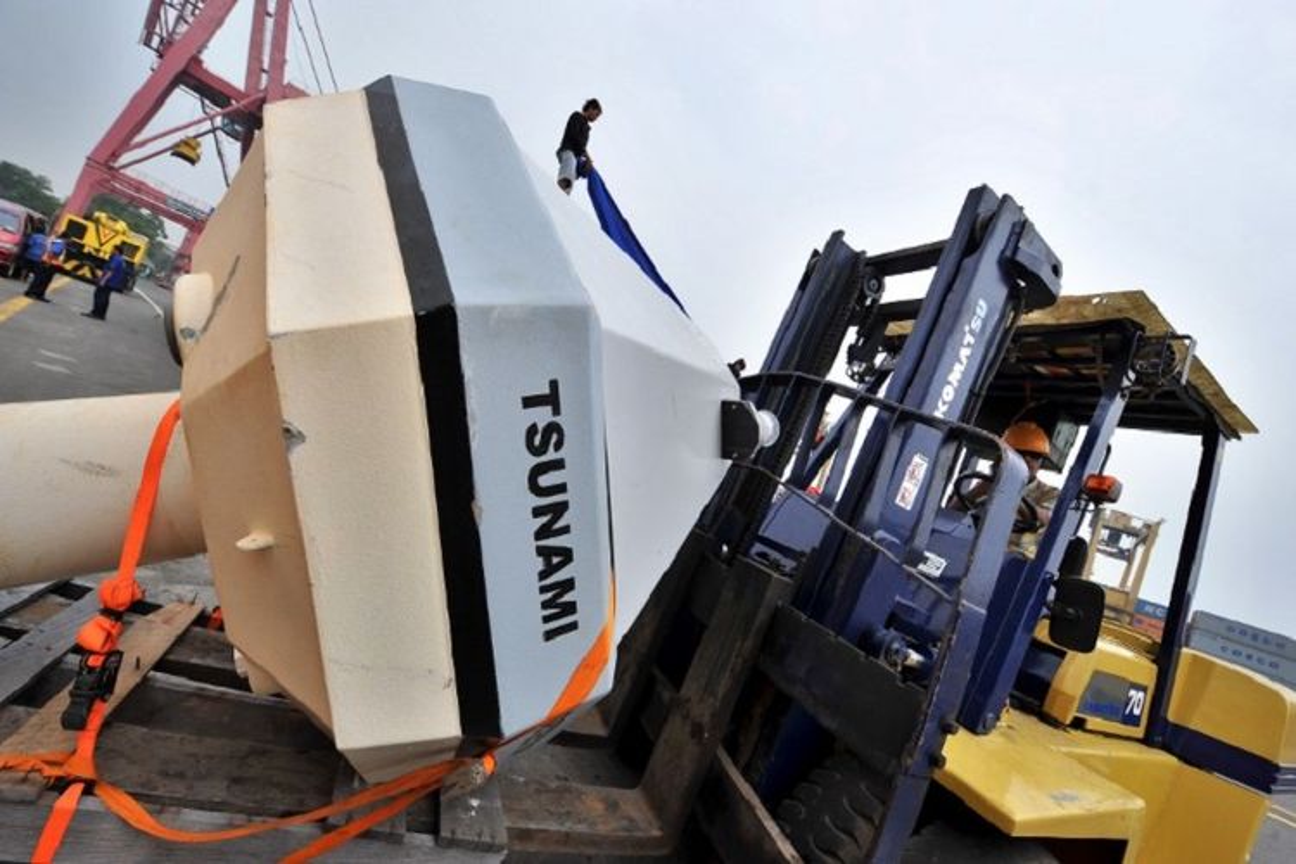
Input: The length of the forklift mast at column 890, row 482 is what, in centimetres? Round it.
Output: Roughly 242 centimetres at its longest.
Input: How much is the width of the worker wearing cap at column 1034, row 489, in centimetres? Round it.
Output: Best guess: 51 centimetres.
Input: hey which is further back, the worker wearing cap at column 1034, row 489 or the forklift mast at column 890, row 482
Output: The worker wearing cap is the more distant one.
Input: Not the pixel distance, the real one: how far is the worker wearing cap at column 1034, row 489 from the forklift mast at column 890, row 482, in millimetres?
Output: Approximately 1838 millimetres.
